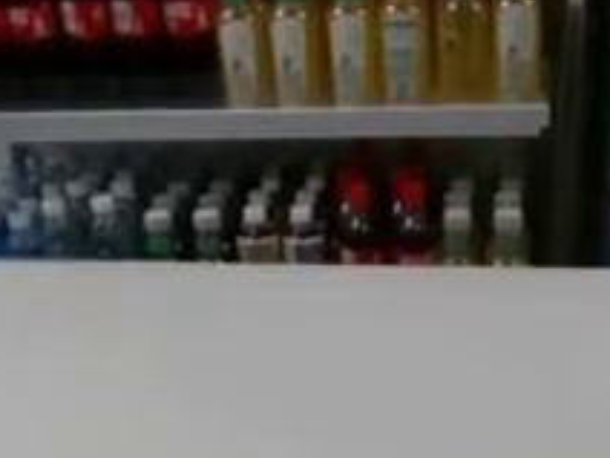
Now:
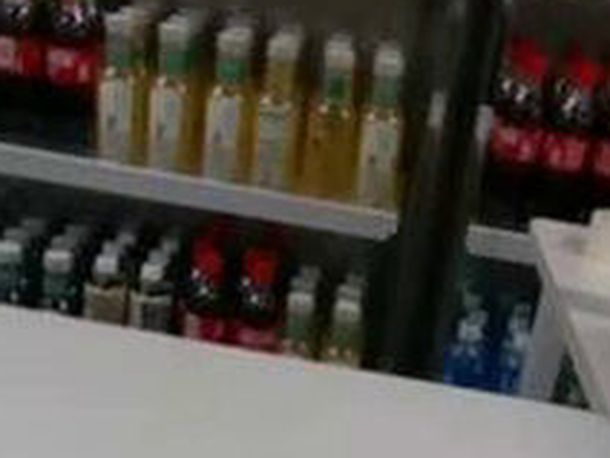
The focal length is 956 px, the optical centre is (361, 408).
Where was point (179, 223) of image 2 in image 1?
[321, 158]
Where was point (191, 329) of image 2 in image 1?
[345, 262]
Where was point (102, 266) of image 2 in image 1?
[250, 217]
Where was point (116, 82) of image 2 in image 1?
[235, 22]
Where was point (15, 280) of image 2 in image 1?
[170, 246]
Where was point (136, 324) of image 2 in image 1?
[295, 269]
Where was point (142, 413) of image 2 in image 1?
[309, 349]
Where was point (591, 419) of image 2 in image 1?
out of view
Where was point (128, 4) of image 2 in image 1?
out of view
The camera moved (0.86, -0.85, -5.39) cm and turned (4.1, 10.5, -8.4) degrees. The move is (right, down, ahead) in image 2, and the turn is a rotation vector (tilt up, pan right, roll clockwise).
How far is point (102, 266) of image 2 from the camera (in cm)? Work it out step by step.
In image 1: (250, 217)
Lens distortion: small
Without the rotation = (250, 217) rotated by (-4.1, -10.5, 8.4) degrees = (95, 254)
Disparity in y = 254 − 266 = -12 px
Pixels from centre = 254 − 408 = -154 px
Depth = (focal length × move down − pixels from centre × move ahead) ÷ disparity = (956 × (-0.85) − (-154) × (-5.39)) ÷ (-12) = (-812.6 − 830.06) ÷ (-12) = -1642.66 ÷ (-12) = 136.9 cm
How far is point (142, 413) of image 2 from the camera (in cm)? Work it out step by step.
In image 1: (309, 349)
Lens distortion: small
Without the rotation = (309, 349) rotated by (-4.1, -10.5, 8.4) degrees = (135, 397)
Disparity in y = 397 − 413 = -16 px
Pixels from centre = 397 − 408 = -11 px
Depth = (focal length × move down − pixels from centre × move ahead) ÷ disparity = (956 × (-0.85) − (-11) × (-5.39)) ÷ (-16) = (-812.6 − 59.29) ÷ (-16) = -871.89 ÷ (-16) = 54.5 cm
